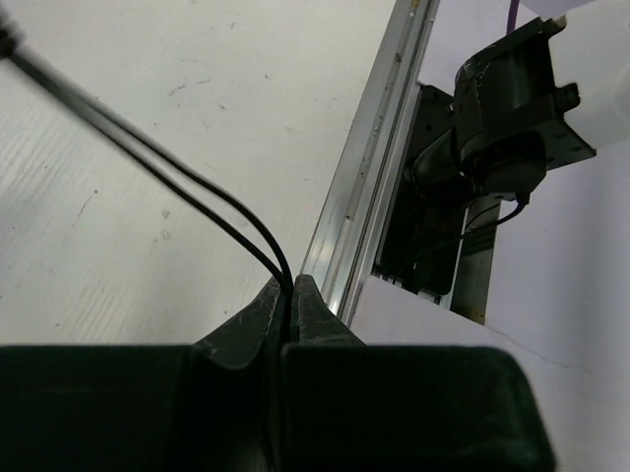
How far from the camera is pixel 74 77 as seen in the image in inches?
10.92

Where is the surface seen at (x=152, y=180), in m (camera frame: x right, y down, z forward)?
(-0.112, -0.043, 0.276)

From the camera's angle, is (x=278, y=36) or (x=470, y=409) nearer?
(x=470, y=409)

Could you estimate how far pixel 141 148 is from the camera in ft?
0.913

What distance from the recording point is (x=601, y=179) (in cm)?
44.2

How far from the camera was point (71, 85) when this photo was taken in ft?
0.897

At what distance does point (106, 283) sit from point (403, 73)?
339 millimetres

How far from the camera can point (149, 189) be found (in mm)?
274

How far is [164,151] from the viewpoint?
0.282 metres

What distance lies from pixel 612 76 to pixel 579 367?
0.289 meters

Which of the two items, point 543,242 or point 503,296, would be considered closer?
point 503,296

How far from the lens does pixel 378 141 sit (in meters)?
0.360

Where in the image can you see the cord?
(187, 182)

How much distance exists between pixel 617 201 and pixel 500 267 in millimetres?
205

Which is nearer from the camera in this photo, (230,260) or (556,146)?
(556,146)

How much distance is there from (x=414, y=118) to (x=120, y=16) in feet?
0.869

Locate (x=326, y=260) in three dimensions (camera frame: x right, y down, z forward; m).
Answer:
(0.015, 0.016, 0.306)

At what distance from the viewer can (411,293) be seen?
1.031ft
